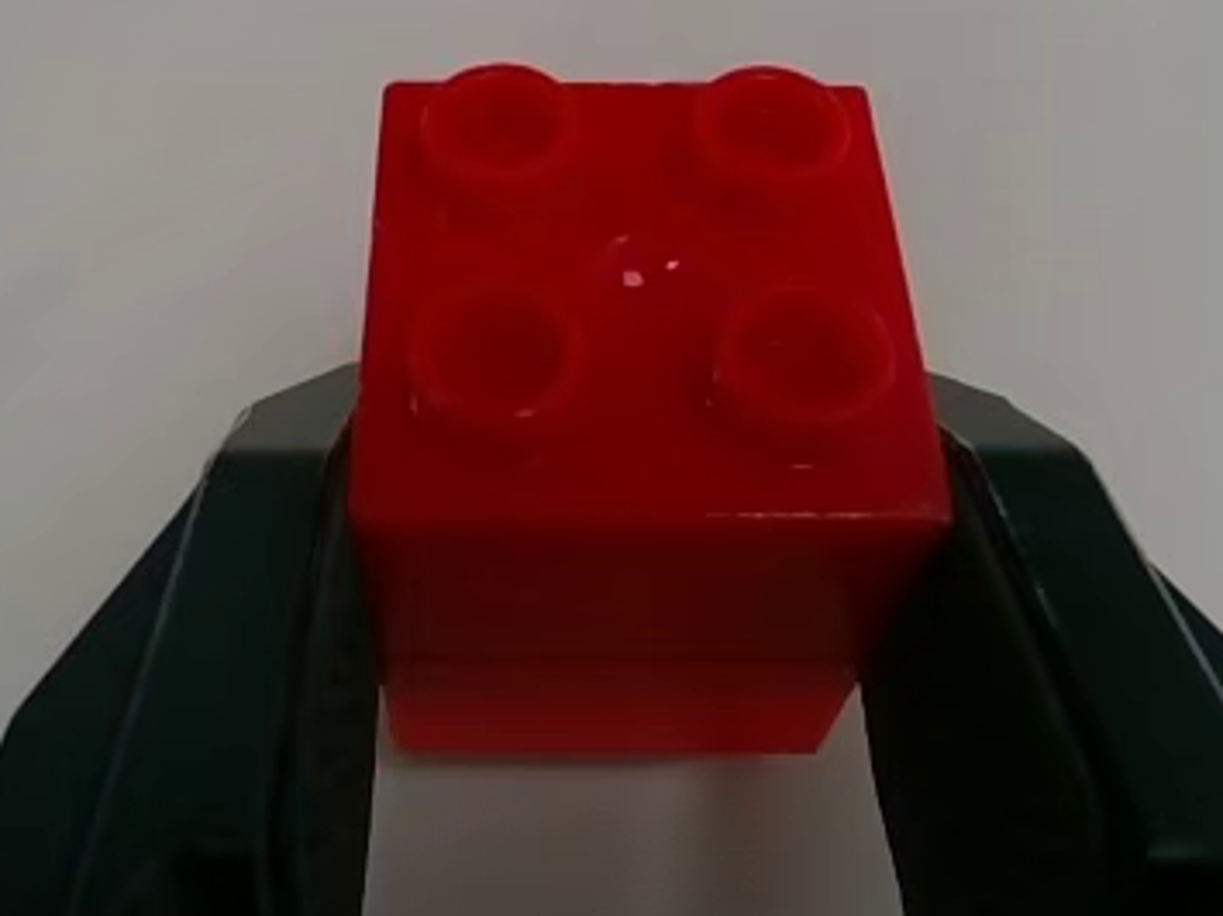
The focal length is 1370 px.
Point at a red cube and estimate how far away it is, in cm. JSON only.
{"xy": [642, 401], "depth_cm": 7.3}
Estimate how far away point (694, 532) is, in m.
0.069
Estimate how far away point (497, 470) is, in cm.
7.1
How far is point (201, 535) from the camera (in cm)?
6.7
